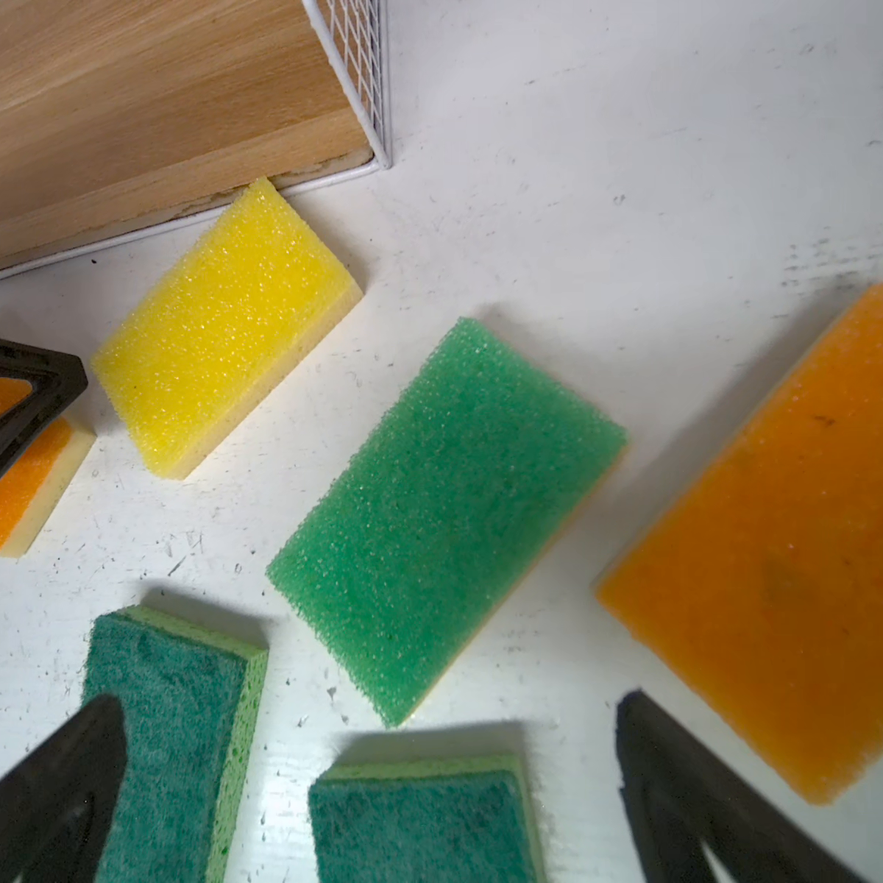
**What translation of the gripper, in its own frame, lands the fingertips on the orange sponge at (876, 525)?
[1] 133 millimetres to the right / 10 millimetres up / 42 millimetres forward
[2] 133 millimetres to the left / 10 millimetres up / 42 millimetres forward**
[1] 133 millimetres to the right / 10 millimetres up / 42 millimetres forward

**If the end effector travels 10 millimetres straight along where it's pointed, does it stop short of the dark green sponge at (434, 820)?
[1] Yes
[2] No**
[1] Yes

**vertical distance from gripper axis to the dark green sponge at (434, 820) (end-effector frame)?
[1] 78 millimetres down
[2] 78 millimetres up**
[1] 78 millimetres down

**Determine the left-right offset of the dark green sponge at (434, 820) from the fingertips.
[1] 21 millimetres to the left
[2] 21 millimetres to the right**
[2] 21 millimetres to the right

